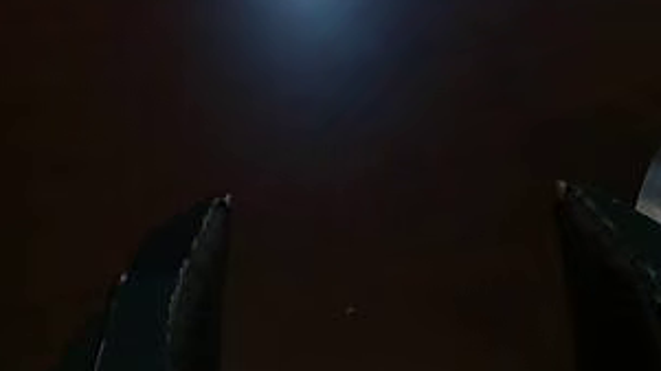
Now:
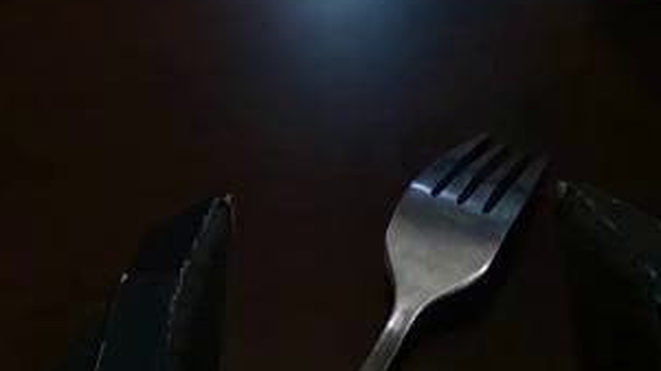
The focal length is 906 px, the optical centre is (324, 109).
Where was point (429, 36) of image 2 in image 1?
[604, 27]
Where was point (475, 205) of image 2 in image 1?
out of view
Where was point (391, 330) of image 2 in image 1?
hidden
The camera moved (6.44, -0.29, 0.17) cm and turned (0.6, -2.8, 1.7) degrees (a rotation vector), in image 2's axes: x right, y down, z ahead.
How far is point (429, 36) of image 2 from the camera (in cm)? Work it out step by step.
Same point in image 1: (604, 27)
Lens distortion: small
Corrected for the turn = (604, 27) rotated by (-0.6, 2.8, -1.7) degrees = (651, 26)
Disparity in x = 651 - 429 = 222 px
Pixels from centre = 651 - 324 = 327 px
Depth = (focal length × move right - pixels from centre × move ahead) / disparity = (906 × 6.44 - 327 × 0.17) / 222 = (5834.64 - 55.59) / 222 = 5779.05 / 222 = 26.0 cm
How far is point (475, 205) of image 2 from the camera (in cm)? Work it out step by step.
Same point in image 1: out of view, so can't triangulate
Estimated depth ≈ 19.7 cm
